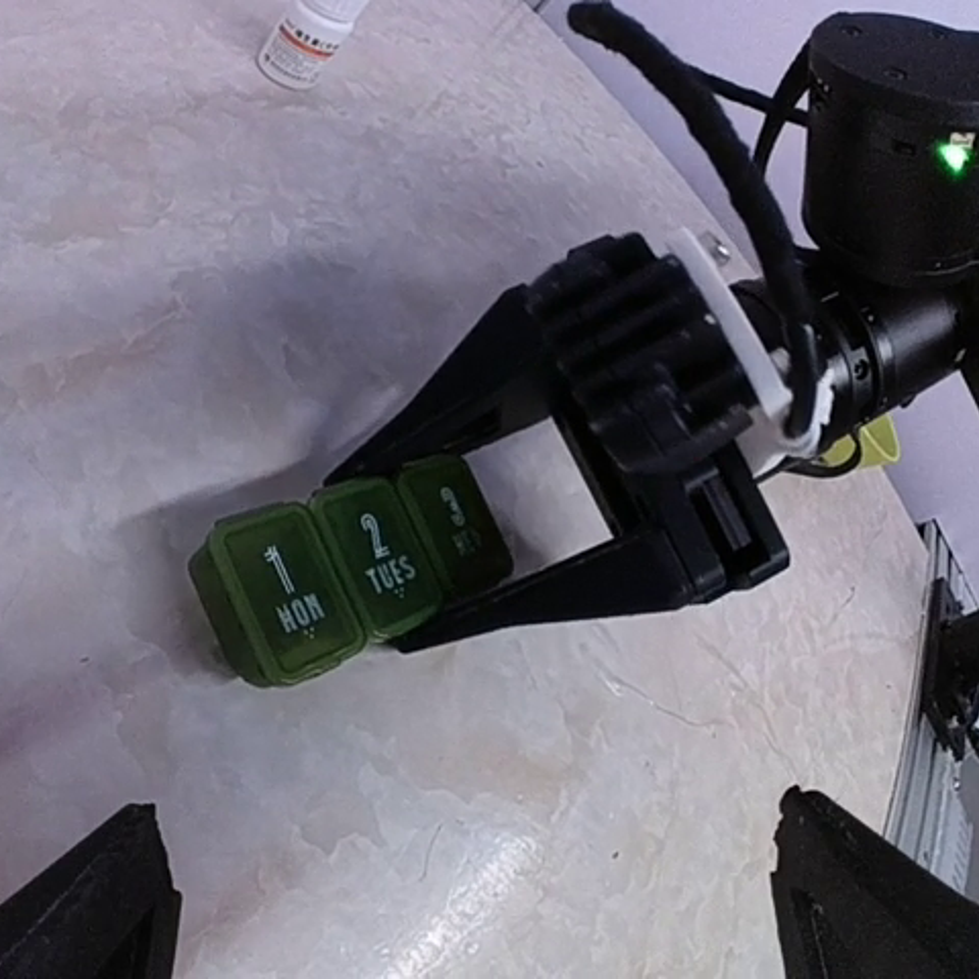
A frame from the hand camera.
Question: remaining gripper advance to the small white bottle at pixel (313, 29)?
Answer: Still 27.6 cm.

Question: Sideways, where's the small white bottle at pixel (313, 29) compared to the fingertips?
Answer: 6.8 cm to the left, roughly.

